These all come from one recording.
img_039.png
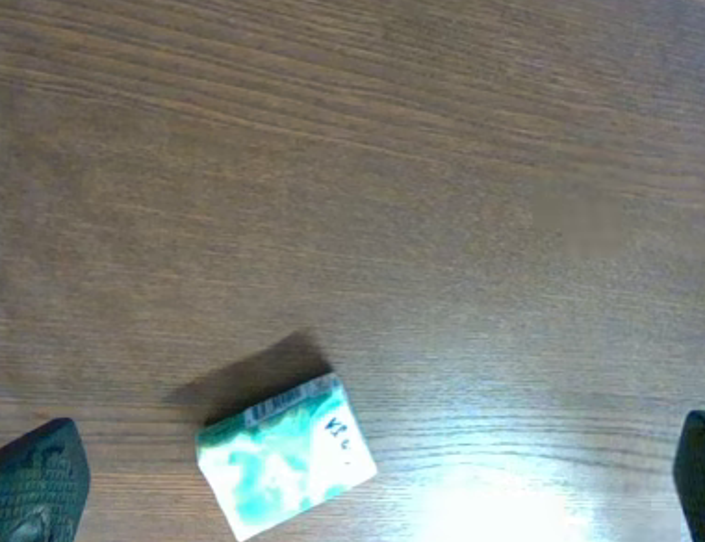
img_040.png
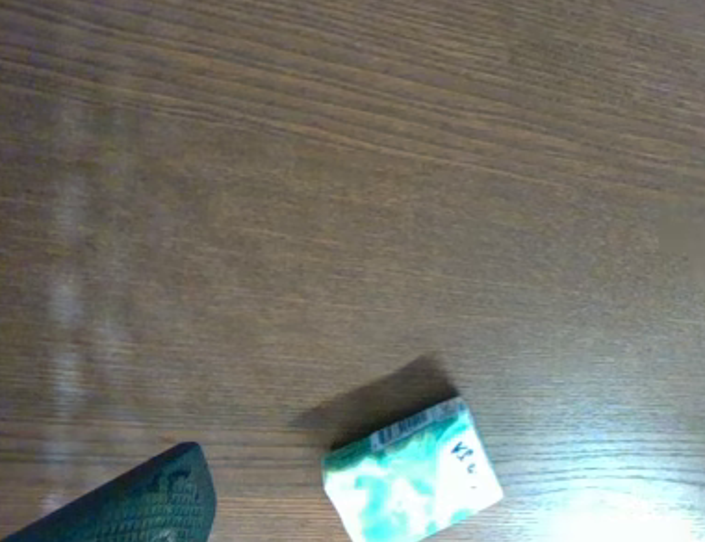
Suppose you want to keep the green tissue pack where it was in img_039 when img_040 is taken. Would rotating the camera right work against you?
No.
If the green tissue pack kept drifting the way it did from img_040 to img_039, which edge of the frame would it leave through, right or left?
Left.
